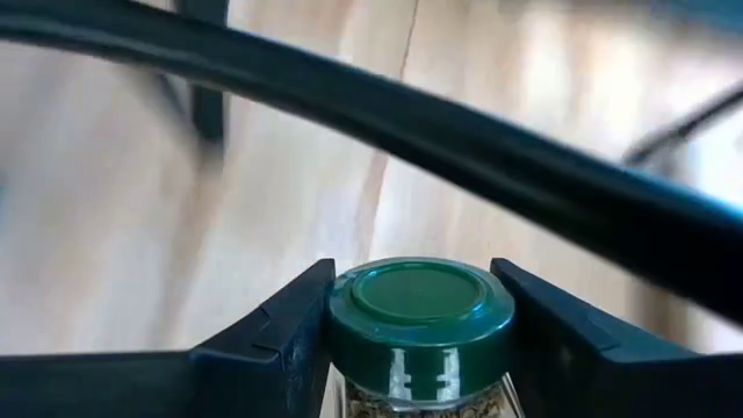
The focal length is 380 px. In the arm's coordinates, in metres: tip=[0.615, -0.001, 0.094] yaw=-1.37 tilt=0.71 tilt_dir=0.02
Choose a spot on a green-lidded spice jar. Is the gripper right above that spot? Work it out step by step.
Green-lidded spice jar: at (420, 331)
Going straight down, the gripper lands at: (415, 275)
Error right in the image ≈ -0.007 m
Error up in the image ≈ -0.016 m
Image right, in the arm's axes = (cos(yaw), sin(yaw)) = (cos(-1.37), sin(-1.37)) = (0.199, -0.980)
Image up, in the arm's axes = (-sin(yaw), cos(yaw)) = (0.980, 0.199)
Move = error right × image right + error up × image up = -0.007 × (0.199, -0.980) + (-0.016) × (0.980, 0.199) = (-0.017, 0.004) m
New position = tip + move = (0.615, -0.001) + (-0.017, 0.004) = (0.598, 0.003) m
Distance to move = √((-0.017)² + 0.004²) = 0.017 m
Lined up (within 0.02 m)? 0.017 < 0.02, so yes
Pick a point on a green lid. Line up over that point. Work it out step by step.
Green lid: at (350, 331)
Going straight down, the gripper lands at: (415, 275)
Error right in the image ≈ -0.021 m
Error up in the image ≈ -0.016 m
Image right, in the arm's axes = (cos(yaw), sin(yaw)) = (cos(-1.37), sin(-1.37)) = (0.199, -0.980)
Image up, in the arm's axes = (-sin(yaw), cos(yaw)) = (0.980, 0.199)
Move = error right × image right + error up × image up = -0.021 × (0.199, -0.980) + (-0.016) × (0.980, 0.199) = (-0.020, 0.017) m
New position = tip + move = (0.615, -0.001) + (-0.020, 0.017) = (0.595, 0.016) m
Distance to move = √((-0.020)² + 0.017²) = 0.026 m
Lined up already (within 0.02 m)? 0.026 ≥ 0.02, so no
